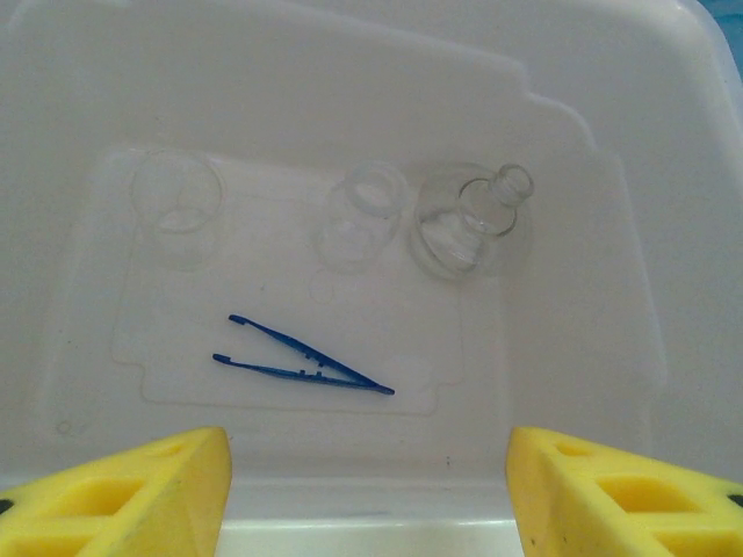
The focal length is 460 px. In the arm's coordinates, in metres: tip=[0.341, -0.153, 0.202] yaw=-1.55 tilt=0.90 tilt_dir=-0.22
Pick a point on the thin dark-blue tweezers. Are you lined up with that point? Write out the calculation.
Thin dark-blue tweezers: pixel (360, 382)
Where the gripper would land, going straight down: (271, 468)
Offset right in the picture ≈ 0.050 m
Offset up in the picture ≈ 0.049 m
Picture right, in the arm's axes = (cos(yaw), sin(yaw)) = (cos(-1.55), sin(-1.55)) = (0.021, -1.000)
Picture up, in the arm's axes = (-sin(yaw), cos(yaw)) = (1.000, 0.021)
Move = offset right * picture right + offset up * picture up = 0.050 * (0.021, -1.000) + 0.049 * (1.000, 0.021) = (0.050, -0.049) m
Goal = tip + move = (0.341, -0.153) + (0.050, -0.049) = (0.391, -0.202) m
Length of the move = sqrt(0.050^2 + (-0.049)^2) = 0.070 m
Lined up (within 0.02 m)? 0.070 >= 0.02, so no
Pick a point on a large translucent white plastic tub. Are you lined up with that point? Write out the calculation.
Large translucent white plastic tub: pixel (117, 324)
Where the gripper would land, going straight down: (271, 468)
Offset right in the picture ≈ -0.091 m
Offset up in the picture ≈ 0.075 m
Picture right, in the arm's axes = (cos(yaw), sin(yaw)) = (cos(-1.55), sin(-1.55)) = (0.021, -1.000)
Picture up, in the arm's axes = (-sin(yaw), cos(yaw)) = (1.000, 0.021)
Move = offset right * picture right + offset up * picture up = -0.091 * (0.021, -1.000) + 0.075 * (1.000, 0.021) = (0.073, 0.093) m
Goal = tip + move = (0.341, -0.153) + (0.073, 0.093) = (0.414, -0.060) m
Length of the move = sqrt(0.073^2 + 0.093^2) = 0.118 m
Lined up (within 0.02 m)? 0.118 >= 0.02, so no
